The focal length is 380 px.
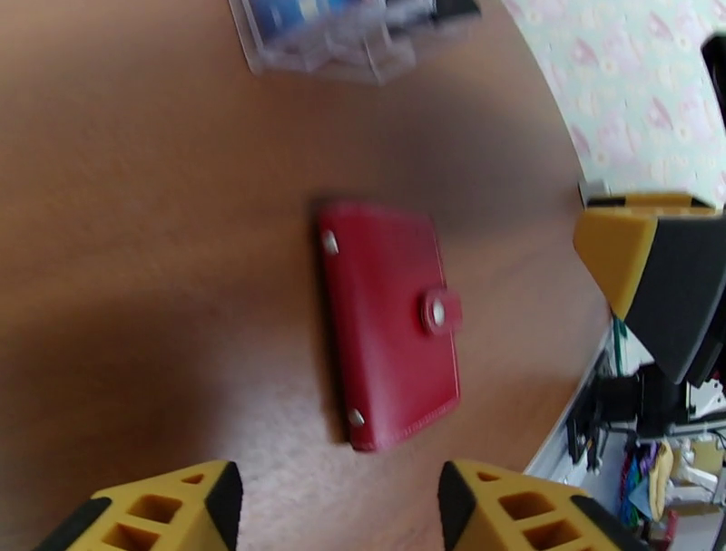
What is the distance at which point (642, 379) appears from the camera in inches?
12.76

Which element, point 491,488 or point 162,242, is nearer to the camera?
point 491,488

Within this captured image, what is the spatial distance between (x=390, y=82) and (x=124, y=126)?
0.164 m

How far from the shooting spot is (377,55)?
21.0cm

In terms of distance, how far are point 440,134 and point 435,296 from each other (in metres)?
0.123

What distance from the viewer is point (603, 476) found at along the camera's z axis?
0.418m

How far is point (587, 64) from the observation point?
49.2 cm

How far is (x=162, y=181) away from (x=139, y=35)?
2.90 inches

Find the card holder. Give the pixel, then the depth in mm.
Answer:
(390,331), 163 mm

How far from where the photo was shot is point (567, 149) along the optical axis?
0.475 metres

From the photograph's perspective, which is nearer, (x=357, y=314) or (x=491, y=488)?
(x=491, y=488)

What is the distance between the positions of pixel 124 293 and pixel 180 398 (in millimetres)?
40

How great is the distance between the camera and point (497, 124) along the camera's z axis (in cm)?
30.8

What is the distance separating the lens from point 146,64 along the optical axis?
11.8 cm

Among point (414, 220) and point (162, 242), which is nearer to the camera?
point (162, 242)

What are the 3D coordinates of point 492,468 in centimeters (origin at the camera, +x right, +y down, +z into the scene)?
(3.5, 4.4, 8.0)

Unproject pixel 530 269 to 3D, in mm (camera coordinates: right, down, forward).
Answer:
(152, -13, 291)

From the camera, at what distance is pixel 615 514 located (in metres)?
0.504
